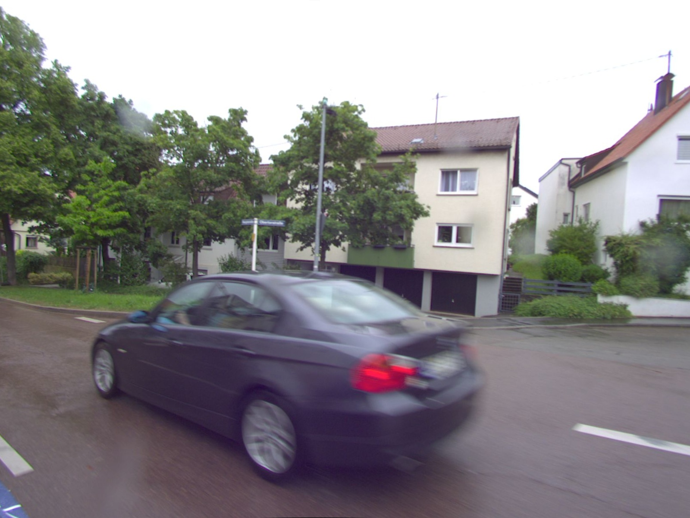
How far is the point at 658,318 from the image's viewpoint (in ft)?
64.4

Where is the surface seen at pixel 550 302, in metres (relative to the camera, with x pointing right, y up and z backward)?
(9.05, -1.88, -19.69)

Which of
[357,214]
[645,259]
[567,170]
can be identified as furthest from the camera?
[567,170]

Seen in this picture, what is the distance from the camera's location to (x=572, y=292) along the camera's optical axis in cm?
2158

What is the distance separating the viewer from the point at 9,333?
836 centimetres

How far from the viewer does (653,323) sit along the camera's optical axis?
1971 centimetres

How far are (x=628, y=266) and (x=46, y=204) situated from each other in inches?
1061

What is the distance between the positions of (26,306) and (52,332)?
691 cm

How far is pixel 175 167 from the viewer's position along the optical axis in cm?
1798

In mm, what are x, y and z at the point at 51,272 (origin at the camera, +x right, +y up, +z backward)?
(-24916, -1085, -34940)

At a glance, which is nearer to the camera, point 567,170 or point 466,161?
point 466,161

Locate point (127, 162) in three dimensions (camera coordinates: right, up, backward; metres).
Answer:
(-11.91, 5.09, -22.79)

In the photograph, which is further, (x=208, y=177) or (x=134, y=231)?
(x=134, y=231)

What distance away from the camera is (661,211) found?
21.4 m

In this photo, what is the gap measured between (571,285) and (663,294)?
3.47 meters

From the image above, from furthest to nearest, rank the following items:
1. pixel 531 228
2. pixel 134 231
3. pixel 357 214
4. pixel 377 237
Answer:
1. pixel 531 228
2. pixel 134 231
3. pixel 377 237
4. pixel 357 214

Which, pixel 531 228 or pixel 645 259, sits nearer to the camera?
pixel 645 259

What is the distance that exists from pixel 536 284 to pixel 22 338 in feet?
68.2

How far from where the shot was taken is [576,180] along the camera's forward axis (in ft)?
92.0

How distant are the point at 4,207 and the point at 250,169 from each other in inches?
448

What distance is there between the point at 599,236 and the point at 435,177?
9794mm

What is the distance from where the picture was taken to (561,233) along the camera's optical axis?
24709 millimetres

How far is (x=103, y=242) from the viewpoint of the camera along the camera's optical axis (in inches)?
1063
